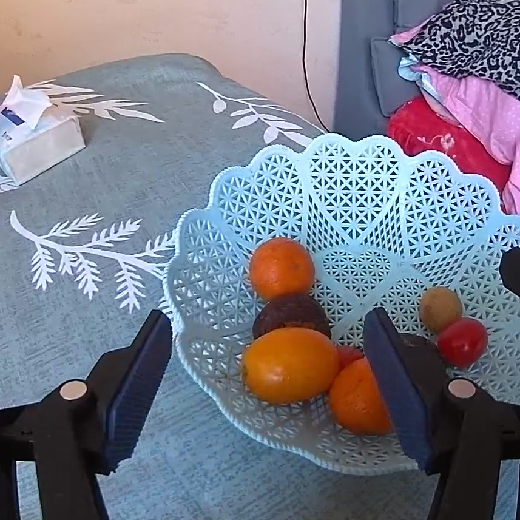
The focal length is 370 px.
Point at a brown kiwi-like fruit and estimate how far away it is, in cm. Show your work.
Position in the image: (300, 310)
Opposite edges: (256, 316), (327, 315)
Apparent span = √((327 − 256)² + (316 − 315)²) = 71 px
Actual span ≈ 3.7 cm
Distance = focal length × actual span ÷ apparent span = 370 × 3.7 ÷ 71 = 19.3 cm
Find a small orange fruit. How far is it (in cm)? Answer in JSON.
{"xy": [293, 364], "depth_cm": 15.1}
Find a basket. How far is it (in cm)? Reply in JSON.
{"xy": [391, 225], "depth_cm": 25.8}
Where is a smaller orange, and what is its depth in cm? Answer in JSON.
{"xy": [357, 403], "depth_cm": 13.7}
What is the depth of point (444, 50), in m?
1.198
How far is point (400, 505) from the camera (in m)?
0.129
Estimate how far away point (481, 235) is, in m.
0.219
